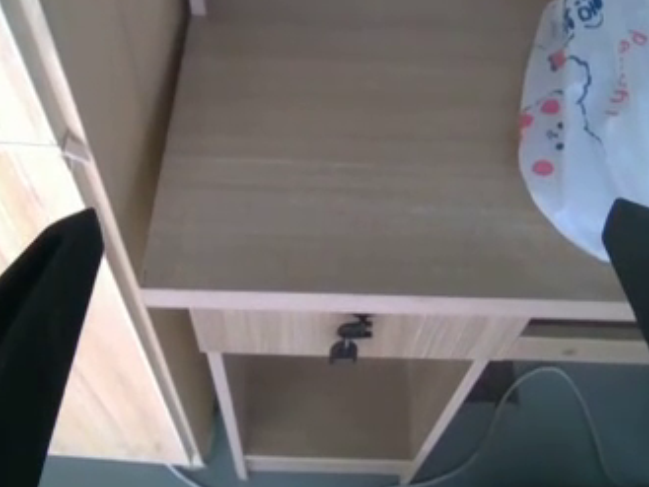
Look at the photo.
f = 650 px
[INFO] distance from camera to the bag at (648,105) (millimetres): 472
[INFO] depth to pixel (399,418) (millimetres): 1057
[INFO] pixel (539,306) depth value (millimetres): 504
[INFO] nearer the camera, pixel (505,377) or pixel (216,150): pixel (216,150)
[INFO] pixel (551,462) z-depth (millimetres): 1139
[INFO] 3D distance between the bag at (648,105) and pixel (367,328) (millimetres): 257
